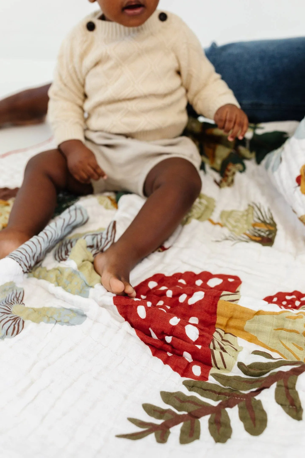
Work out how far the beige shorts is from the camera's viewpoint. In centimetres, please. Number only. 100.2
